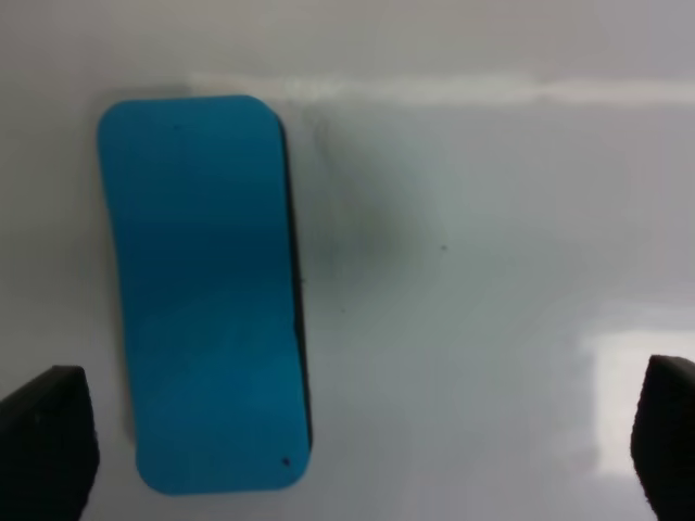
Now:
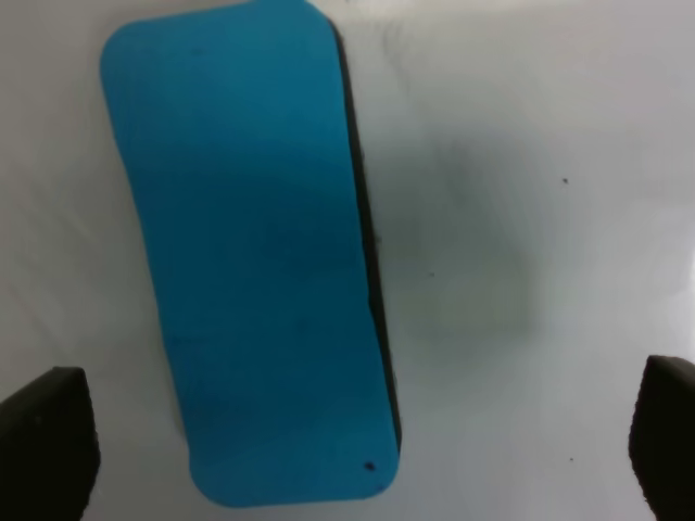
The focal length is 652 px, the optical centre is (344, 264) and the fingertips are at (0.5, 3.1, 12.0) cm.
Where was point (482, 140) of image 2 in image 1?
[386, 213]
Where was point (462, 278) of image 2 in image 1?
[367, 315]
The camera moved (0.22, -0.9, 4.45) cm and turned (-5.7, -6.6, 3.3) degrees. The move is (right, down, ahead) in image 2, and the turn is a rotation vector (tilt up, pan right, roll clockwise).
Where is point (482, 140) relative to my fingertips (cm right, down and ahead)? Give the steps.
In image 1: (386, 213)
Lens distortion: small
Without the rotation = (386, 213) rotated by (5.7, 6.6, -3.3) degrees = (458, 141)
Shift in x = 458 − 482 = -24 px
Pixels from centre = 458 − 344 = 114 px
Depth = (focal length × move right − pixels from centre × move ahead) / shift = (652 × 0.22 − 114 × 4.45) / (-24) = (143.44 − 507.3) / (-24) = -363.86 / (-24) = 15.2 cm
Right of the camera = (x − centre x) × depth / focal length = (482 − 344) × 15.2 / 652 = 3.2 cm
Down from the camera = (y − centre y) × depth / focal length = (140 − 264) × 15.2 / 652 = -2.9 cm
From the fingertips = (right, down, depth) − fingertips = (3.2, -2.9, 15.2) − (0.5, 3.1, 12.0) = (2.7, -6.0, 3.2) cm
Between the fingers? no
